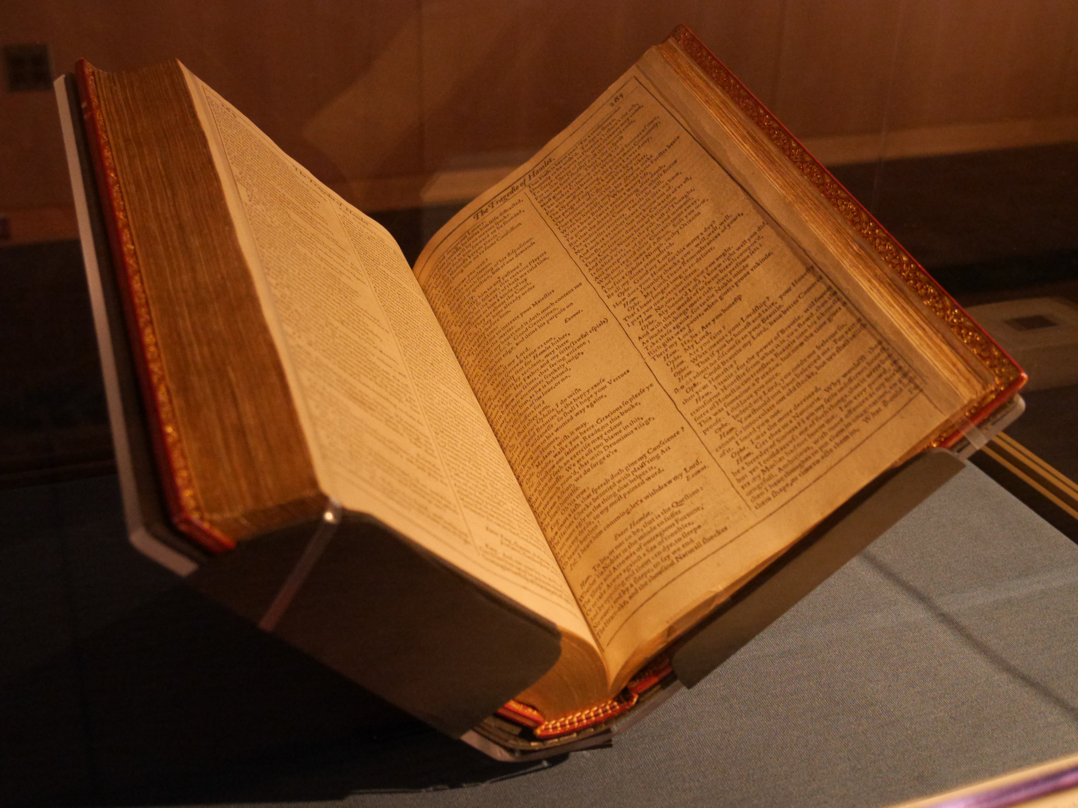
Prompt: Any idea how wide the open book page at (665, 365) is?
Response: 22.2 cm

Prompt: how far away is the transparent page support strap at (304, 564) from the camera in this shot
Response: 50.1 cm

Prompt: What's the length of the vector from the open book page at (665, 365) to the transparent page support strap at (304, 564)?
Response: 22.7 cm

